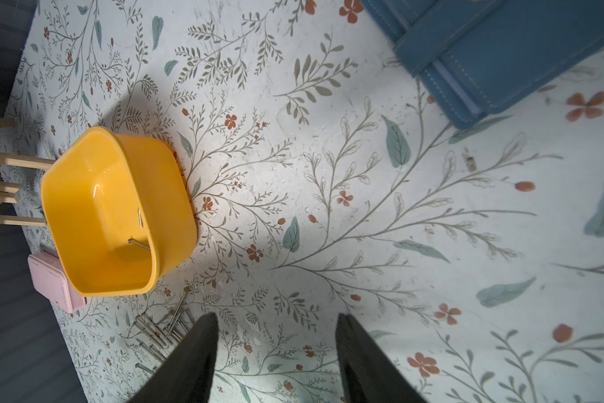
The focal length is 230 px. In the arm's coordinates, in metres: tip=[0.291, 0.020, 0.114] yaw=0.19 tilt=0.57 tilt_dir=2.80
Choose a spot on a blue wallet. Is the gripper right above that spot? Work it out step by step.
Blue wallet: pixel (484, 51)
Spot straight below the gripper: (343, 240)
Gap right in the image ≈ 0.071 m
Gap up in the image ≈ 0.116 m
Image right, in the arm's axes = (cos(yaw), sin(yaw)) = (cos(0.19), sin(0.19)) = (0.982, 0.189)
Image up, in the arm's axes = (-sin(yaw), cos(yaw)) = (-0.189, 0.982)
Move = gap right × image right + gap up × image up = 0.071 × (0.982, 0.189) + 0.116 × (-0.189, 0.982) = (0.048, 0.127) m
Target = tip + move = (0.291, 0.020) + (0.048, 0.127) = (0.339, 0.147) m
Length of the move = √(0.048² + 0.127²) = 0.136 m
Lined up (within 0.02 m)? 0.136 ≥ 0.02, so no
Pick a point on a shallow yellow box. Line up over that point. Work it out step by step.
Shallow yellow box: pixel (113, 189)
Spot straight below the gripper: (343, 240)
Gap right in the image ≈ -0.342 m
Gap up in the image ≈ 0.012 m
Image right, in the arm's axes = (cos(yaw), sin(yaw)) = (cos(0.19), sin(0.19)) = (0.982, 0.189)
Image up, in the arm's axes = (-sin(yaw), cos(yaw)) = (-0.189, 0.982)
Move = gap right × image right + gap up × image up = -0.342 × (0.982, 0.189) + 0.012 × (-0.189, 0.982) = (-0.338, -0.053) m
Target = tip + move = (0.291, 0.020) + (-0.338, -0.053) = (-0.047, -0.033) m
Length of the move = √((-0.338)² + (-0.053)²) = 0.342 m
Lined up already (within 0.02 m)? 0.342 ≥ 0.02, so no
